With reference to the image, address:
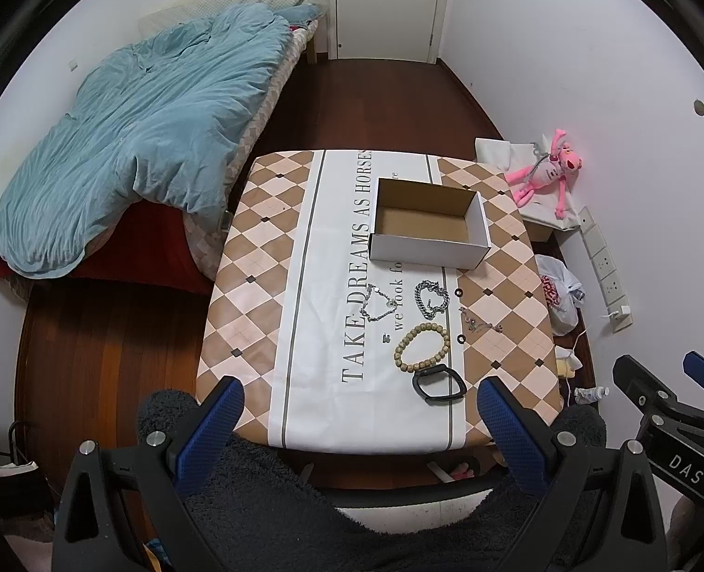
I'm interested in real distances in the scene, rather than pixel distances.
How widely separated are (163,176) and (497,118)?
5.152 feet

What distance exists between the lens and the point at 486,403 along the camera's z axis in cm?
9.9

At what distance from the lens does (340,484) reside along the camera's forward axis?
64.2 centimetres

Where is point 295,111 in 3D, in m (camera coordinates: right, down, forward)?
(-0.336, -1.022, 1.419)

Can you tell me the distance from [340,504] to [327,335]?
248 mm

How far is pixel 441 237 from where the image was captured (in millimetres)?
466

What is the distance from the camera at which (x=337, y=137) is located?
1.289 m

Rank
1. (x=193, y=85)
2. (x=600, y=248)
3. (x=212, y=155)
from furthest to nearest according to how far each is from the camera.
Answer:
(x=600, y=248) > (x=193, y=85) > (x=212, y=155)

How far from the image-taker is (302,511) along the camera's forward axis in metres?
0.248

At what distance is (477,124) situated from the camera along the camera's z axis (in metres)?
1.412

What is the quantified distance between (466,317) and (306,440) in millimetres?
289

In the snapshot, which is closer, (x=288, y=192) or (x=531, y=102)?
(x=288, y=192)

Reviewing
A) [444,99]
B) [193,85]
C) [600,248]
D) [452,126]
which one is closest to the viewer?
[193,85]

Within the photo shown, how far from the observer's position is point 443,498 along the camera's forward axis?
31.0 centimetres

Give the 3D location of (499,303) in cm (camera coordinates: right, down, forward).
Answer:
(23.7, 2.6, 41.5)

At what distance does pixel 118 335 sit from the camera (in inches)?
32.43

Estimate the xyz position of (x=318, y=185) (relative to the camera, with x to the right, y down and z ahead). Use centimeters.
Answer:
(-6.5, -19.3, 52.3)

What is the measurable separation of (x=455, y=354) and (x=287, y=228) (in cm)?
34.0

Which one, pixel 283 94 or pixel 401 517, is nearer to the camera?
pixel 401 517

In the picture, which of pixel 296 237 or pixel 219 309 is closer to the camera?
pixel 219 309

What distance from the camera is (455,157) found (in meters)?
1.247

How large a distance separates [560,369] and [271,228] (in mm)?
895

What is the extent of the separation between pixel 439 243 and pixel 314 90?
174.5 centimetres
